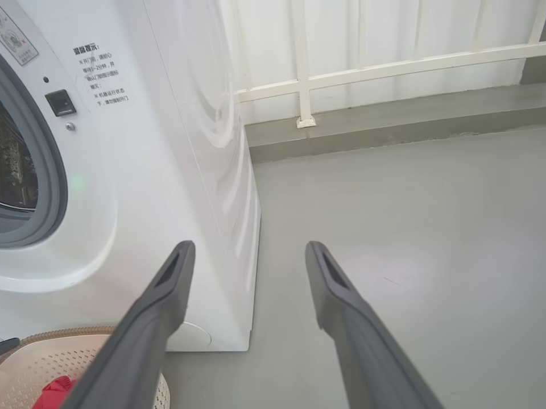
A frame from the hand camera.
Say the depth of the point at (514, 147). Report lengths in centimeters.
About 97.9cm

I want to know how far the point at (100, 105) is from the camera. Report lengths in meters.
About 0.240m

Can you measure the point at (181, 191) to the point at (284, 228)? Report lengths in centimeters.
About 54.1cm

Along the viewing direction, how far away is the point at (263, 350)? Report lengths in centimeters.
About 51.4cm

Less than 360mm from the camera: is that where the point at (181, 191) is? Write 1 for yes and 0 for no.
1

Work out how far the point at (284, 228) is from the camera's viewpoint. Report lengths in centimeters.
About 80.9cm

